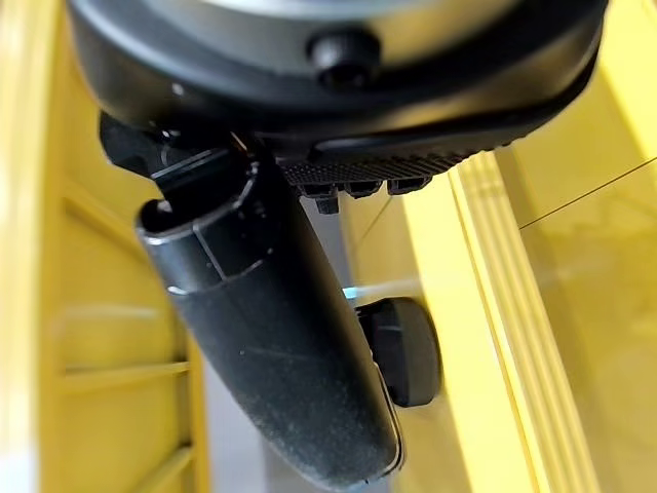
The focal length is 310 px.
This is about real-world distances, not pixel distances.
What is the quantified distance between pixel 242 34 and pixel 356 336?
2.40 inches

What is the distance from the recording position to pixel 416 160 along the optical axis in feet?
0.226

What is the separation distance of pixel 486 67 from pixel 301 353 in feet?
0.196

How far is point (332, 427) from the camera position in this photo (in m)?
0.073

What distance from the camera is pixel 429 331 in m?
0.365

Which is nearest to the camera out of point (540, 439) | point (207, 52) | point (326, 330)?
point (207, 52)

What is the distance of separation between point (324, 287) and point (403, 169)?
0.034 meters

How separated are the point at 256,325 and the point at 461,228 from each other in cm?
27.1

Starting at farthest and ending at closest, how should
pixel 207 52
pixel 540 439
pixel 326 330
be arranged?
pixel 540 439
pixel 326 330
pixel 207 52

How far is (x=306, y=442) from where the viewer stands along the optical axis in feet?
0.242

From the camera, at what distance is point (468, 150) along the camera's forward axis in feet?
0.216

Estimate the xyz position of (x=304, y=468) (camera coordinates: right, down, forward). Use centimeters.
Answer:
(-0.6, 5.3, 7.8)

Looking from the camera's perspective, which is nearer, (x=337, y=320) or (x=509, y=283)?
(x=337, y=320)

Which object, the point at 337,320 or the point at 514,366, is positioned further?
the point at 514,366

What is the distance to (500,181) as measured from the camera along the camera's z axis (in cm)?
29.2

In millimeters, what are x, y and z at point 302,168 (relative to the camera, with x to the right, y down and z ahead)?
(-6, -20, 70)

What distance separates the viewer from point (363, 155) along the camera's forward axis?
0.213ft

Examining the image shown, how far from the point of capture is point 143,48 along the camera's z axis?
0.043 meters

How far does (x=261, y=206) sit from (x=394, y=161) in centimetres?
3.2

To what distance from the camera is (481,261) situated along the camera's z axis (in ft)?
0.895

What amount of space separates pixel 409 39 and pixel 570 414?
1.028ft

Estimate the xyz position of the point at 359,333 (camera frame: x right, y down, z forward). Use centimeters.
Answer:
(0.8, 1.9, 7.6)

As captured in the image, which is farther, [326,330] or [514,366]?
[514,366]
